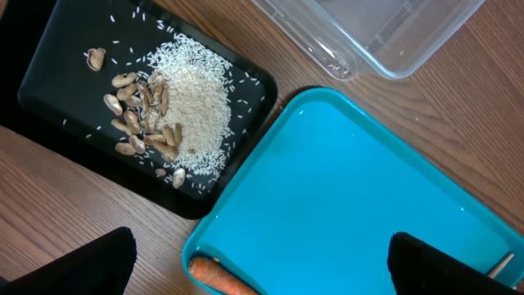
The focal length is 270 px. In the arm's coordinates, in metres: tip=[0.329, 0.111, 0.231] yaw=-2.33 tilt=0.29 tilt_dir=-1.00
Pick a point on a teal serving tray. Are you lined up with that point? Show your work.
Teal serving tray: at (332, 188)
Spot straight below the gripper: (248, 142)
Error right in the image ≈ 0.106 m
Error up in the image ≈ -0.059 m
Image right, in the arm's axes = (cos(yaw), sin(yaw)) = (cos(-2.33), sin(-2.33)) = (-0.688, -0.725)
Image up, in the arm's axes = (-sin(yaw), cos(yaw)) = (0.725, -0.688)
Move = error right × image right + error up × image up = 0.106 × (-0.688, -0.725) + (-0.059) × (0.725, -0.688) = (-0.116, -0.036) m
New position = tip + move = (0.329, 0.111) + (-0.116, -0.036) = (0.213, 0.075) m
Distance to move = √((-0.116)² + (-0.036)²) = 0.121 m
Lined up (within 0.02 m)? 0.121 ≥ 0.02, so no
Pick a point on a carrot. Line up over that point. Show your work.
Carrot: at (208, 273)
Spot straight below the gripper: (248, 142)
Error right in the image ≈ -0.052 m
Error up in the image ≈ -0.163 m
Image right, in the arm's axes = (cos(yaw), sin(yaw)) = (cos(-2.33), sin(-2.33)) = (-0.688, -0.725)
Image up, in the arm's axes = (-sin(yaw), cos(yaw)) = (0.725, -0.688)
Move = error right × image right + error up × image up = -0.052 × (-0.688, -0.725) + (-0.163) × (0.725, -0.688) = (-0.082, 0.150) m
New position = tip + move = (0.329, 0.111) + (-0.082, 0.150) = (0.247, 0.261) m
Distance to move = √((-0.082)² + 0.150²) = 0.171 m
Lined up before the move (within 0.02 m)? 0.171 ≥ 0.02, so no
